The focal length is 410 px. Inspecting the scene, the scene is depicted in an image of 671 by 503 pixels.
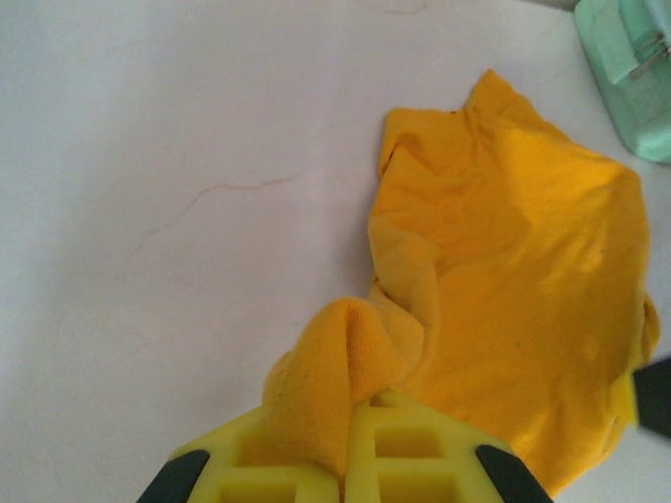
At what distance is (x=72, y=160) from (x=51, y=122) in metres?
0.035

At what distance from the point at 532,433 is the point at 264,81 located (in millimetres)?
352

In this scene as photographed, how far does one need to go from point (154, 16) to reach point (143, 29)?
19mm

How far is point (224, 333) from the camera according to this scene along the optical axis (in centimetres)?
27.7

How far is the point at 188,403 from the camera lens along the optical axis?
25.6 cm

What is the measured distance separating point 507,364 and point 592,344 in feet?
0.261

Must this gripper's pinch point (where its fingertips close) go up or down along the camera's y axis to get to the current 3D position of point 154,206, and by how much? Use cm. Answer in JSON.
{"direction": "up", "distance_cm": 6.6}

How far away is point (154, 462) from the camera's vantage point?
24.0 cm

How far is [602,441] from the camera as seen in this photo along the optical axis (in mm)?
294

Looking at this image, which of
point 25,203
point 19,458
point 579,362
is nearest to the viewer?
point 19,458

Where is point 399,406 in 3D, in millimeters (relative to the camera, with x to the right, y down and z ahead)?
(12, 29, 78)

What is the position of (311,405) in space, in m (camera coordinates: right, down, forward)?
(-0.004, 0.026, 0.070)

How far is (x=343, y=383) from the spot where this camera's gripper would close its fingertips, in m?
0.022

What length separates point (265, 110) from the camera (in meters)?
0.350

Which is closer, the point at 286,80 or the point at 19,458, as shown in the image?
the point at 19,458

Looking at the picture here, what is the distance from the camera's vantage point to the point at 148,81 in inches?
12.86

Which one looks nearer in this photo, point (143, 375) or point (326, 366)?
point (326, 366)

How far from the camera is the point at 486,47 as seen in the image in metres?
0.473

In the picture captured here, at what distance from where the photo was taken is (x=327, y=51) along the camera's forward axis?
39.6 centimetres

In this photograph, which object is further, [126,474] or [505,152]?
[505,152]

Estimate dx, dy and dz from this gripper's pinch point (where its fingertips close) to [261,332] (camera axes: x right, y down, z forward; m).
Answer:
(-0.053, 0.022, 0.191)

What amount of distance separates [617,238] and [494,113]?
0.166 metres

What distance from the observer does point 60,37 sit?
317 millimetres

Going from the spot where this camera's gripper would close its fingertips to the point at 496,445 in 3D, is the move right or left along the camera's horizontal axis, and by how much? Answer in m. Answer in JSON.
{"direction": "right", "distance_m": 0.024}

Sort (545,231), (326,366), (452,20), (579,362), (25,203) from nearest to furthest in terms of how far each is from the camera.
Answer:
(326,366) < (25,203) < (579,362) < (545,231) < (452,20)

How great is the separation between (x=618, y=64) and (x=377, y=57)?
296 mm

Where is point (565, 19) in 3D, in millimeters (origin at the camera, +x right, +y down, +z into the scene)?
(308, -311, 547)
